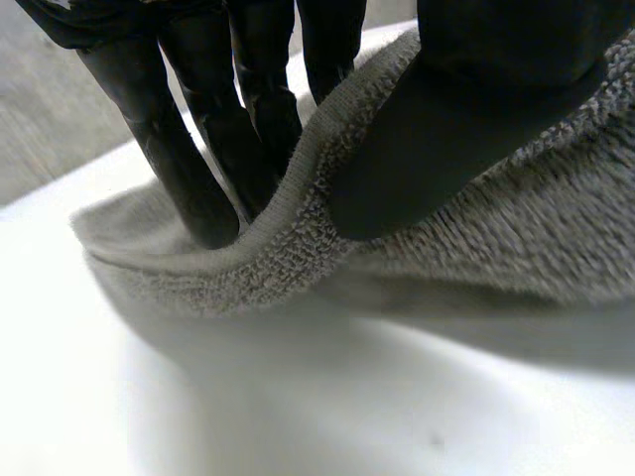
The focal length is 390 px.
Q: Give me the direct distance from pixel (1,225) to pixel (99,183). Give it in centimeters. Return JSON.
A: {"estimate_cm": 11.3}
Q: Pixel (30,241) further away than pixel (1,225)? Return JSON.
A: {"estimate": false}
Q: i need the depth for pixel (121,185)
Give it in centimeters. Return JSON.
A: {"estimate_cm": 40.6}
Q: Does pixel (71,98) or pixel (99,183) sit farther from the camera? Return JSON.
A: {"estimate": "pixel (71,98)"}
Q: Estimate how far from the lens pixel (88,171) is. Give it in centimeters. Return JSON.
A: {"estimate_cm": 51.9}
Q: Let me know the depth of pixel (37,215). Give it in centimeters. Return JSON.
A: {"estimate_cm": 41.5}
